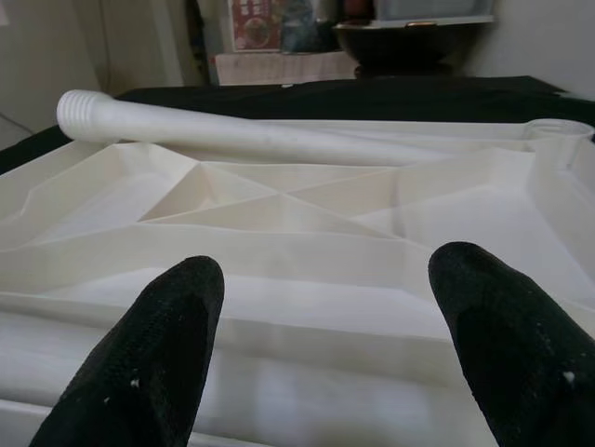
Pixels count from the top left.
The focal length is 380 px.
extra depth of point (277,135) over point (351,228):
0.121 m.
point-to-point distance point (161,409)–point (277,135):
0.295 m.
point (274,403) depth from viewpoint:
0.125 m.
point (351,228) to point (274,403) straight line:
0.115 m.
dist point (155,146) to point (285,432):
0.295 m.
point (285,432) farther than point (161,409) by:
0.056 m.
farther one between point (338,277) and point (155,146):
Point (155,146).
